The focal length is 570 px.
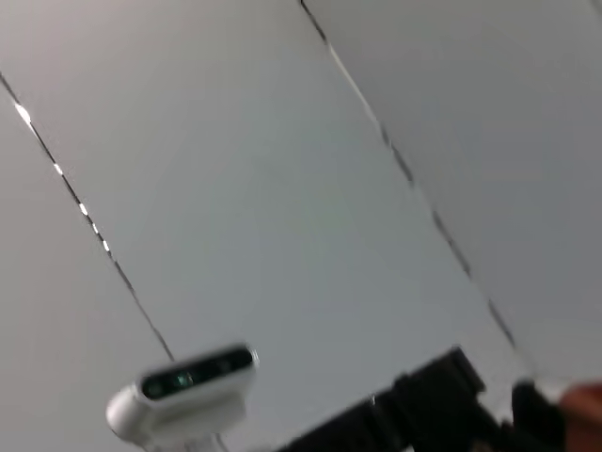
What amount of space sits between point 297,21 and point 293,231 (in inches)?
11.69

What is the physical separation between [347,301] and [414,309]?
0.314 ft

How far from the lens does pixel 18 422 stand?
68.7 centimetres

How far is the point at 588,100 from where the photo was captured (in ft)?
1.575

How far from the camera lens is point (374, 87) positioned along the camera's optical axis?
0.770m

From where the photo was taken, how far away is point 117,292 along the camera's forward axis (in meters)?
0.727

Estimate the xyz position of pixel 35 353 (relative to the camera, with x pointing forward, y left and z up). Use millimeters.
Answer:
(702, 332, -154)

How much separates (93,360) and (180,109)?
1.116 ft

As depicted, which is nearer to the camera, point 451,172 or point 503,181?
point 503,181

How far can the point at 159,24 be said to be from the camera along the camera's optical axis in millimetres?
769

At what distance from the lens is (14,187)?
0.721 m

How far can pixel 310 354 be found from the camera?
760 millimetres

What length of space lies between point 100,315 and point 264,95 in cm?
36.2

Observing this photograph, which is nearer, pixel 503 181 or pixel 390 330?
pixel 503 181

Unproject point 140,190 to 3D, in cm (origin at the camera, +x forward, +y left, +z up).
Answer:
(74.7, 21.8, 4.8)

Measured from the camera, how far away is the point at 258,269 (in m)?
0.761

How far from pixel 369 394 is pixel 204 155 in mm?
388

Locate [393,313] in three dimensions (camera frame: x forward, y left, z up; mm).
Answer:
(787, -119, -119)

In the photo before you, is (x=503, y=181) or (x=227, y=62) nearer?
(x=503, y=181)

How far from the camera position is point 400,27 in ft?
2.140

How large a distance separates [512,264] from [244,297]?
1.124 feet
